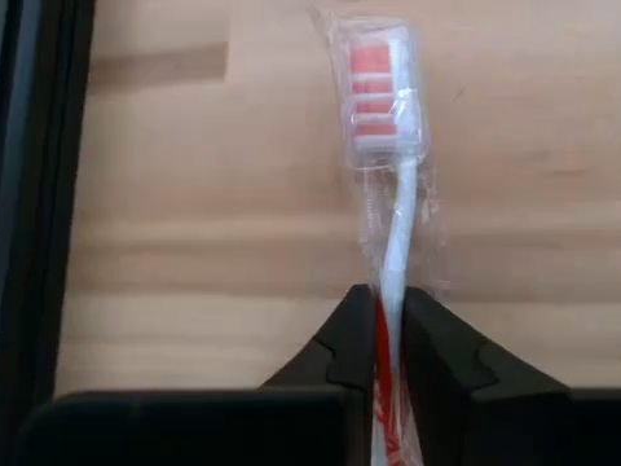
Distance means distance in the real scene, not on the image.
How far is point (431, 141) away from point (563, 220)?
0.129ft

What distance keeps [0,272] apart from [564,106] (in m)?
0.164

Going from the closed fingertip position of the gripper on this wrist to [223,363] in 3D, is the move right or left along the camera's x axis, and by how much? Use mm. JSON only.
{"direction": "left", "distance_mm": 45}

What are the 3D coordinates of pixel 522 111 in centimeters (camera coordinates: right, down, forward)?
(5.6, -3.2, 10.6)

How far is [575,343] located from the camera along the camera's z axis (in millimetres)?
94

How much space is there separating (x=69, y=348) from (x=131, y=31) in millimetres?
106

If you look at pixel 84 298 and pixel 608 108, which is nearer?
pixel 608 108

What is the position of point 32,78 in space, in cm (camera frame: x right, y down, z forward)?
(-8.6, -4.8, 13.9)

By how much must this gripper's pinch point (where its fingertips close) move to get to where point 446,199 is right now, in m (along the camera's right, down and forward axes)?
(0.016, -0.029, 0.000)

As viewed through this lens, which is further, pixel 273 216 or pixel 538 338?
pixel 273 216

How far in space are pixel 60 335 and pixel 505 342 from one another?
13.1cm

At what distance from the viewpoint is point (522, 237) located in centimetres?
10.1

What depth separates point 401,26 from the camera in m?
0.109

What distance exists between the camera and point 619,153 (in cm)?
9.7

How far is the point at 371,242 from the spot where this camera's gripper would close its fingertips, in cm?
1.8

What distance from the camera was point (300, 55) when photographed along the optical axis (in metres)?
0.128

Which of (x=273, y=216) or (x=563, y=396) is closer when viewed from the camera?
(x=563, y=396)

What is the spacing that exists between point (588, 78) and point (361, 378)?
0.322 ft

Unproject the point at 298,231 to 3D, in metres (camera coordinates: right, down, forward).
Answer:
(-0.003, -0.001, 0.118)

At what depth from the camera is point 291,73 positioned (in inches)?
5.02

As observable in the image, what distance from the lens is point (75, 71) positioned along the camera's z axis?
14.8 cm

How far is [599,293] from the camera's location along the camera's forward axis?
0.309 feet

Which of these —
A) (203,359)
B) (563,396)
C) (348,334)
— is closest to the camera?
(563,396)

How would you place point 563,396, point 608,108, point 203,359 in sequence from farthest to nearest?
1. point 203,359
2. point 608,108
3. point 563,396

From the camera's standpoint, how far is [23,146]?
13.6cm

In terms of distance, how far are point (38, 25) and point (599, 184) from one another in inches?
6.80

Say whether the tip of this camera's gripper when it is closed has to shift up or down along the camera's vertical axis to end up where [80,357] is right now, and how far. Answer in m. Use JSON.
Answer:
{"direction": "down", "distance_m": 0.018}
